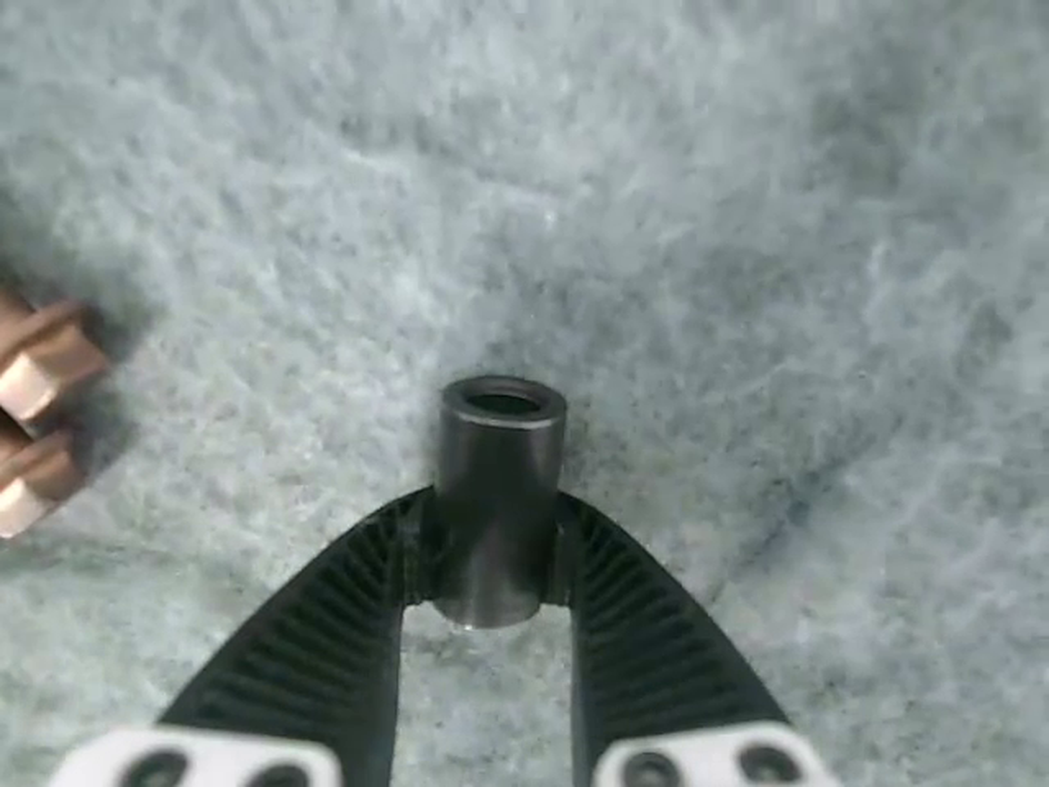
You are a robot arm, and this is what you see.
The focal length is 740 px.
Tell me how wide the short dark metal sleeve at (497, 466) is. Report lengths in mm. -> 17 mm
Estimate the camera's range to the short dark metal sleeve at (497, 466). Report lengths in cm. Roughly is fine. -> 10 cm
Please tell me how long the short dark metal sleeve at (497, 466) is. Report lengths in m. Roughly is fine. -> 0.04 m
